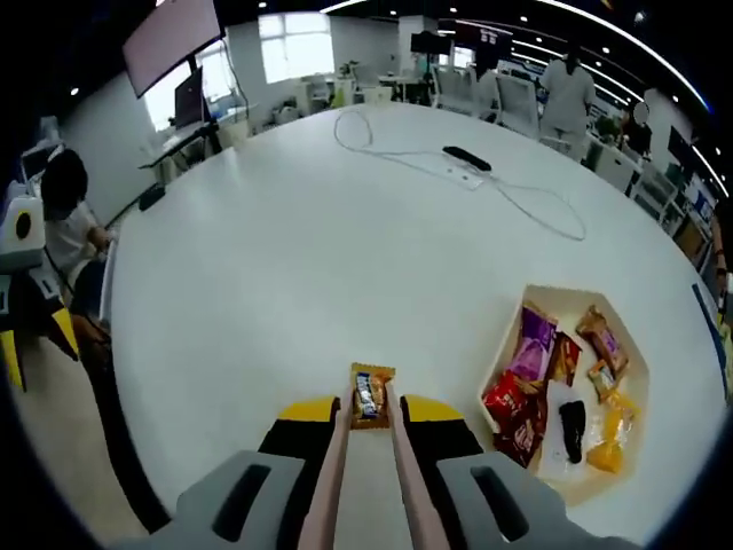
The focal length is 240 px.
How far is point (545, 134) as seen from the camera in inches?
18.80

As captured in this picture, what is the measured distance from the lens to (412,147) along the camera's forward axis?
324 millimetres

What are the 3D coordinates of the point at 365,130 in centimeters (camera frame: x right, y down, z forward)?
(-0.9, -27.0, 36.4)

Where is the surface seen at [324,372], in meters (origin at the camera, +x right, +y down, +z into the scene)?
(-0.030, 0.058, 0.150)

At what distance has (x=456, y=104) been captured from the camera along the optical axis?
0.517 meters

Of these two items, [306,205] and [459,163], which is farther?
[459,163]

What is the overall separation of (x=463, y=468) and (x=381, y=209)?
0.747 ft

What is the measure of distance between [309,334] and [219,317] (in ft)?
0.269

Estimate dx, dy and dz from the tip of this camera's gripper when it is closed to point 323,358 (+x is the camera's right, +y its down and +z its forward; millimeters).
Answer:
(-43, -6, 29)

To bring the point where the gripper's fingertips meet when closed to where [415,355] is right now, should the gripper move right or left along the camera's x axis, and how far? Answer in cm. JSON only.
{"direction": "right", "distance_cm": 1.9}

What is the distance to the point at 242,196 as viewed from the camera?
0.853ft

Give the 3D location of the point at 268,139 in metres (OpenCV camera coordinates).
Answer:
(-0.190, -0.270, 0.364)

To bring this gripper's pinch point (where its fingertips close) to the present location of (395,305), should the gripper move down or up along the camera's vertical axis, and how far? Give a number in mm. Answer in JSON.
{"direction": "up", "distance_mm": 40}

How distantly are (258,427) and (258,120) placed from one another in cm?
63.0

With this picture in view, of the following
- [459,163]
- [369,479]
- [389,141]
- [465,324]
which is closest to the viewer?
[369,479]

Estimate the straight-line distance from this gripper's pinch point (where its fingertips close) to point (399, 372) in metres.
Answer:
0.024

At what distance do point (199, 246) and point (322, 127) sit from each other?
0.314 meters

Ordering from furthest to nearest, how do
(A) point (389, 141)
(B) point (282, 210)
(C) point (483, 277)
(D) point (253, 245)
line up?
(A) point (389, 141), (B) point (282, 210), (D) point (253, 245), (C) point (483, 277)

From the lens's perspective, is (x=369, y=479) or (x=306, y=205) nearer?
(x=369, y=479)

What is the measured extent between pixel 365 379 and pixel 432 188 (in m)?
0.225

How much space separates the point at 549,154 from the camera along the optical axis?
37.8 cm

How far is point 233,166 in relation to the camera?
31.1 centimetres

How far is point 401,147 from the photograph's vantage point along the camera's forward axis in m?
0.322

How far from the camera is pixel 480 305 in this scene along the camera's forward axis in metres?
0.177

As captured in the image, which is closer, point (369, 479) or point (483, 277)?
point (369, 479)

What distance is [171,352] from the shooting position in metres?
0.151

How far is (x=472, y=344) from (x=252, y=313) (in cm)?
16.8
